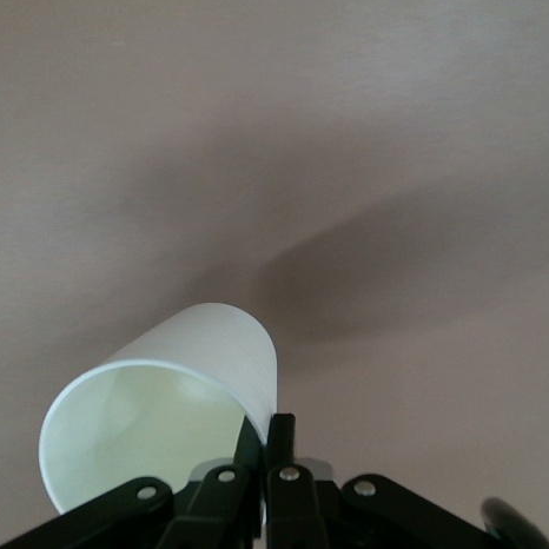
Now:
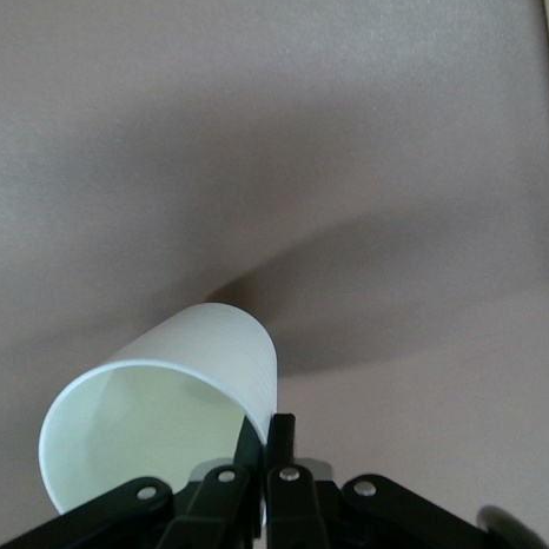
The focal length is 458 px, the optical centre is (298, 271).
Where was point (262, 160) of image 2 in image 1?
[489, 176]
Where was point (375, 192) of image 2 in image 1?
out of view
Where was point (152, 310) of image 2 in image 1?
[374, 311]
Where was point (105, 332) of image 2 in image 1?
[328, 332]
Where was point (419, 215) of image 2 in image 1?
out of view
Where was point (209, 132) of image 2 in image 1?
[445, 153]
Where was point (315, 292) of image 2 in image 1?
[525, 292]
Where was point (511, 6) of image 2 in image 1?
out of view
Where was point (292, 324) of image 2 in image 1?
[501, 321]
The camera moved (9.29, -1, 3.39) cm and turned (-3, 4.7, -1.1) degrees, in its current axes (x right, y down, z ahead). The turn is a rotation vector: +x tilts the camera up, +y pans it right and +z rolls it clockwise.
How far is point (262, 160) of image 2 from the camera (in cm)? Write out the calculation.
Same point in image 1: (489, 176)
Lens distortion: small
With the camera's turn undone = (489, 176) rotated by (3, -4.7, 1.1) degrees = (450, 157)
Parallax in x = 450 - 262 = 188 px
Pixels from centre = 450 - 298 = 152 px
Depth = (focal length · move right - pixels from centre · move ahead) / parallax = (458 · 9.29 - 152 · 3.39) / 188 = (4254.82 - 515.28) / 188 = 3739.54 / 188 = 19.9 cm
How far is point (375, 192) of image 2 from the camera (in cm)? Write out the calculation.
Same point in image 1: out of view, so can't triangulate
Estimated depth ≈ 20.0 cm
